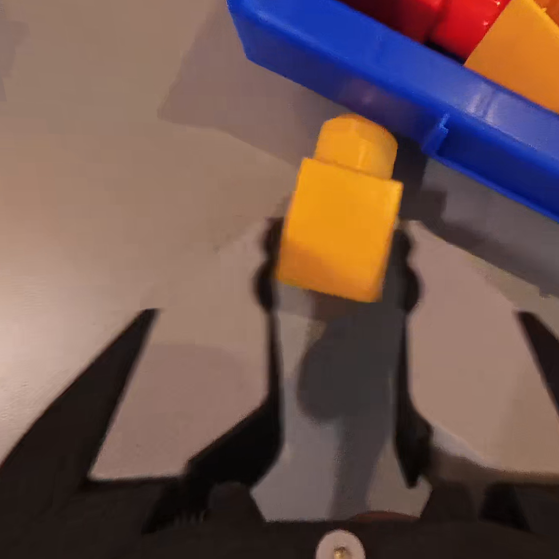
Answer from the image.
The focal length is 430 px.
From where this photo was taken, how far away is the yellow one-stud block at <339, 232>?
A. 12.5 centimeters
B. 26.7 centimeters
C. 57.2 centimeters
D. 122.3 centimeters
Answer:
A
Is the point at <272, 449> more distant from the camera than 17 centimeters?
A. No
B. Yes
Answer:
A
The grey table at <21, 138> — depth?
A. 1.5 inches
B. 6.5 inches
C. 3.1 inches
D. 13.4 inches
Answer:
B
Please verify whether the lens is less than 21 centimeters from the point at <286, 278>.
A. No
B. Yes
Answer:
B
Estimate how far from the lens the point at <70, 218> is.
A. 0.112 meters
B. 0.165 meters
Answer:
B
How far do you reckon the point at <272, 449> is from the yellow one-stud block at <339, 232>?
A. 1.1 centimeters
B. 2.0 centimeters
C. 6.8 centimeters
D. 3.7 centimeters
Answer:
C
